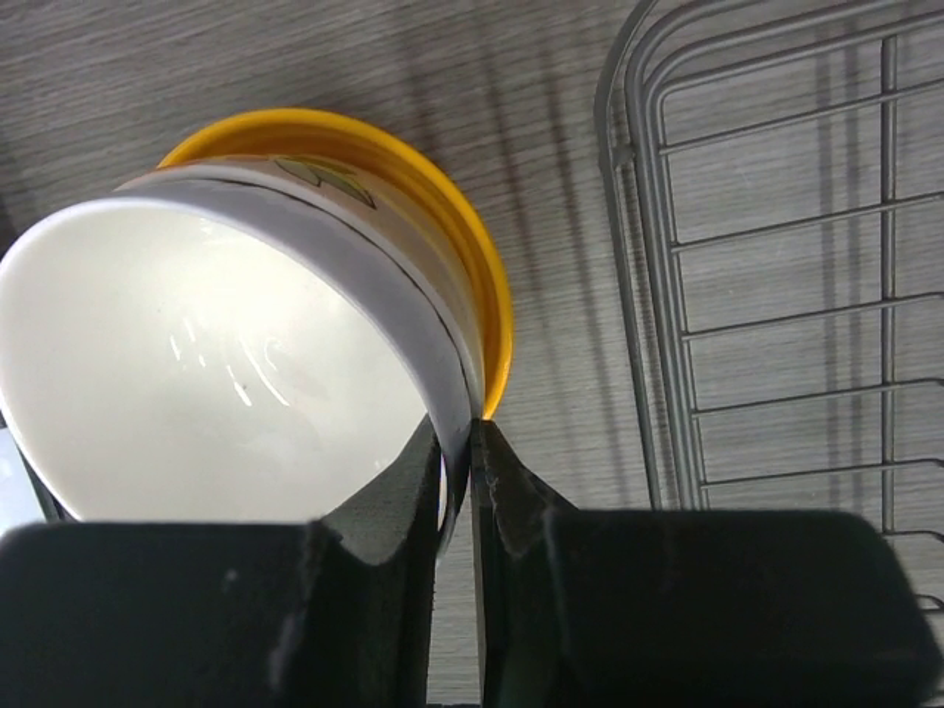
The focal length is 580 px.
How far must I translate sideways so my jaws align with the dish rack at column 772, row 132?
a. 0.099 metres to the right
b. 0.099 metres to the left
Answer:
a
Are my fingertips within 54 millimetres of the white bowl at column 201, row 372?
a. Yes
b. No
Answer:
b
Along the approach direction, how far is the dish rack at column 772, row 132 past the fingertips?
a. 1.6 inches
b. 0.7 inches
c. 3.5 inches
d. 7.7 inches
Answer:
c
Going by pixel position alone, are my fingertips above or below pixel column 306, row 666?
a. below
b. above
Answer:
b
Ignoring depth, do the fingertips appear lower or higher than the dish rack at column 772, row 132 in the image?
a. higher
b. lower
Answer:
b
